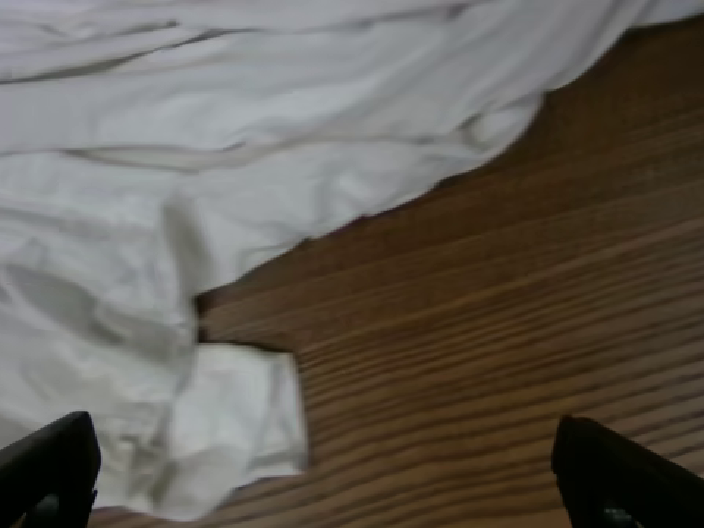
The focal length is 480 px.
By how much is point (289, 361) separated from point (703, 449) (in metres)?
0.190

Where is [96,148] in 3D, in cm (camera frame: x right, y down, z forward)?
(-14.4, -6.5, 26.1)

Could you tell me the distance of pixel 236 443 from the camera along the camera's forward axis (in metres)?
0.246

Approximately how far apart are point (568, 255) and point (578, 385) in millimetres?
59

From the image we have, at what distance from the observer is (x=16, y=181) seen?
27.0cm

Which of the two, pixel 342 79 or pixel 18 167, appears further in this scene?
pixel 18 167

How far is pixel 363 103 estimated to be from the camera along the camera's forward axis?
237 millimetres

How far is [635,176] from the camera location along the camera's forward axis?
216 millimetres

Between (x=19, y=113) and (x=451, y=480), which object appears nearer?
(x=451, y=480)

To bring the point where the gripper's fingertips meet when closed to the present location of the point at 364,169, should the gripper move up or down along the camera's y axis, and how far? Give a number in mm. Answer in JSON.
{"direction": "up", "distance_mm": 81}

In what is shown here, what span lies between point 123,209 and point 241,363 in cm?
10.7

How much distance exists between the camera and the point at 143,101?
256 millimetres

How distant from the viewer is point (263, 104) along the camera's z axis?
0.804 ft

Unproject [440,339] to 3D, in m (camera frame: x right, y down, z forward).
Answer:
(0.042, 0.036, 0.230)

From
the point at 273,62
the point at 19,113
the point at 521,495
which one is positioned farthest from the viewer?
the point at 19,113

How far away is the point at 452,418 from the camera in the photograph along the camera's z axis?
228 mm

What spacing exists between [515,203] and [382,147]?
0.069 metres

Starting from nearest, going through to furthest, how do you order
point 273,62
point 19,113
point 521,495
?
point 521,495
point 273,62
point 19,113

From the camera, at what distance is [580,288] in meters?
0.220

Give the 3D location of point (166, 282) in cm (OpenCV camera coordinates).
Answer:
(-10.0, 1.0, 25.3)

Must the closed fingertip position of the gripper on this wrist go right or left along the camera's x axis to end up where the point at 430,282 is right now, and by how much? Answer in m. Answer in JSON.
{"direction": "right", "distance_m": 0.041}

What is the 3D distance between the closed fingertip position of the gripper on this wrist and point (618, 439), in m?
0.050

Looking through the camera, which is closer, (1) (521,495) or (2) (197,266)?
(1) (521,495)

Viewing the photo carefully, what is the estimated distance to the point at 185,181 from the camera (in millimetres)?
252

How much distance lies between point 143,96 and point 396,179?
148 millimetres

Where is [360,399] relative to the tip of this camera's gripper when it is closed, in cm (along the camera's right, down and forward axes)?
(0.7, 3.3, 14.1)

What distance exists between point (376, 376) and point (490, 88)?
0.487 ft
